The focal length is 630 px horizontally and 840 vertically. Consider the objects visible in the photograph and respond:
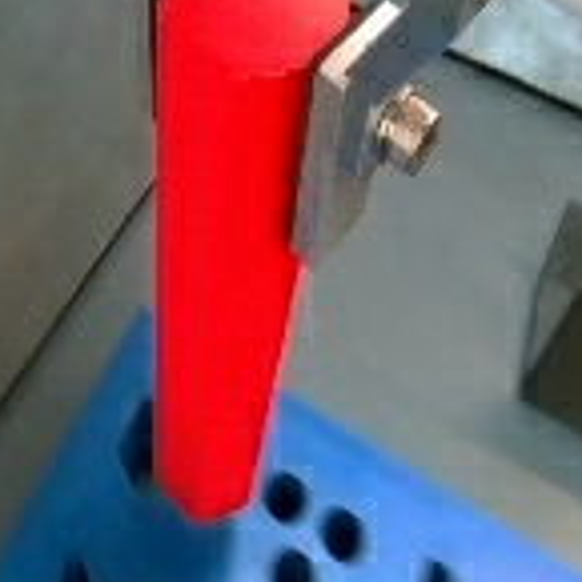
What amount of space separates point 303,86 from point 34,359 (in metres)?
0.270

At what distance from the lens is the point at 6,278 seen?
1.049ft

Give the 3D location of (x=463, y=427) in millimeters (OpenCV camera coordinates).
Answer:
(95, 57, 367)

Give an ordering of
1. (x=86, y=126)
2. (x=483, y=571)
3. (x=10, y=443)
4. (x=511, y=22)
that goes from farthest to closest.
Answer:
(x=511, y=22)
(x=86, y=126)
(x=10, y=443)
(x=483, y=571)

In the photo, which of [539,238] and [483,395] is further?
[539,238]

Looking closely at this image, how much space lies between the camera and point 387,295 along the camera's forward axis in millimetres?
406

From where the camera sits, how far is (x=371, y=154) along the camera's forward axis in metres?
0.121

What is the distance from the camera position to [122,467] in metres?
0.267

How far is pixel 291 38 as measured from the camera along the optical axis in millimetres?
120

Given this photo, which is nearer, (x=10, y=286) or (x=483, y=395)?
(x=10, y=286)

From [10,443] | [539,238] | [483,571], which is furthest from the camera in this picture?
[539,238]

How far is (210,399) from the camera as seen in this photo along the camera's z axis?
0.582ft

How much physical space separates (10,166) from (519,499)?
0.303m

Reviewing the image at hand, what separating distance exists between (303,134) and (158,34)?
33 millimetres

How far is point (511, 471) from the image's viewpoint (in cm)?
35.8

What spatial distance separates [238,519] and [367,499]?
2.23 inches

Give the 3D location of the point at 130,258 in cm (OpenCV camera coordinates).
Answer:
(-10.1, -1.5, 38.5)

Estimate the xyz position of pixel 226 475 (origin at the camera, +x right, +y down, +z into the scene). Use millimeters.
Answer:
(-22, 46, 209)

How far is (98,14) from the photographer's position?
0.375 meters

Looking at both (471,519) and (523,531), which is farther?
(523,531)

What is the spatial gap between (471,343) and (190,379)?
26.1 cm

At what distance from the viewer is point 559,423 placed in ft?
1.245

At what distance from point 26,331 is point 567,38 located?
1.425 ft
